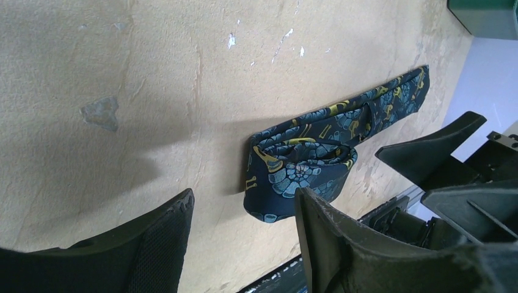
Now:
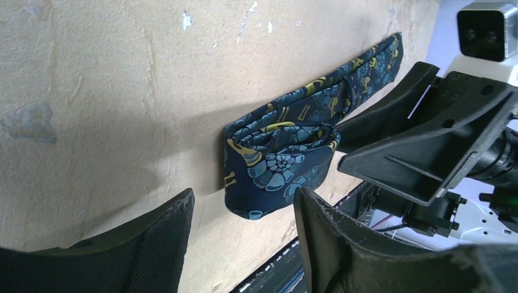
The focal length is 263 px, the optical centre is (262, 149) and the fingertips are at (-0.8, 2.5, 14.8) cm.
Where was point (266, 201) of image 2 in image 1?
[282, 206]
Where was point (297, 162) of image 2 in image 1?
[314, 173]
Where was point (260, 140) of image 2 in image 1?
[282, 151]
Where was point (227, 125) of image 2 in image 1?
[254, 134]
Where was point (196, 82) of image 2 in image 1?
[233, 93]
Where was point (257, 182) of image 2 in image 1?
[275, 188]
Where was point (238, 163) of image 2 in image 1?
[260, 168]
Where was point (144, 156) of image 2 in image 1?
[180, 152]
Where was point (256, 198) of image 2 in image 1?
[273, 202]
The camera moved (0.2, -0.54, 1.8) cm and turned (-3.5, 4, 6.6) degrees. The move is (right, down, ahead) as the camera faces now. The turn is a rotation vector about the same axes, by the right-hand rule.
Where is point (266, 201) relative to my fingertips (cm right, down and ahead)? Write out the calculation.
In image 1: (282, 206)
Lens distortion: small
Corrected for the turn = (282, 206) rotated by (3.5, -4, -6.6) degrees = (269, 188)
Parallax in y = 188 − 201 = -13 px
Pixels from centre = 188 − 149 = 39 px
Depth = (focal length × move down − pixels from centre × move ahead) / parallax = (263 × (-0.54) − 39 × 1.8) / (-13) = (-142.02 − 70.2) / (-13) = -212.22 / (-13) = 16.3 cm
Right of the camera = (x − centre x) × depth / focal length = (266 − 262) × 16.3 / 263 = 0.2 cm
Down from the camera = (y − centre y) × depth / focal length = (201 − 149) × 16.3 / 263 = 3.2 cm
From the fingertips = (right, down, depth) − fingertips = (0.2, 3.2, 16.3) − (-0.8, 2.5, 14.8) = (1.0, 0.7, 1.5) cm
If I closed now, would that point be between the fingertips? maybe
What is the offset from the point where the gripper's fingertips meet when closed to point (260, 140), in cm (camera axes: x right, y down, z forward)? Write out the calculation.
In image 1: (282, 151)
Lens distortion: small
Corrected for the turn = (282, 151) rotated by (3.5, -4, -6.6) degrees = (263, 134)
Parallax in y = 134 − 140 = -6 px, too small to triangulate
Depth by eye ≈ 18.4 cm
Right of the camera = (x − centre x) × depth / focal length = (260 − 262) × 18.4 / 263 = -0.1 cm
Down from the camera = (y − centre y) × depth / focal length = (140 − 149) × 18.4 / 263 = -0.6 cm
From the fingertips = (right, down, depth) − fingertips = (-0.1, -0.6, 18.4) − (-0.8, 2.5, 14.8) = (0.7, -3.1, 3.6) cm
If I closed now, would that point be between the fingertips? no
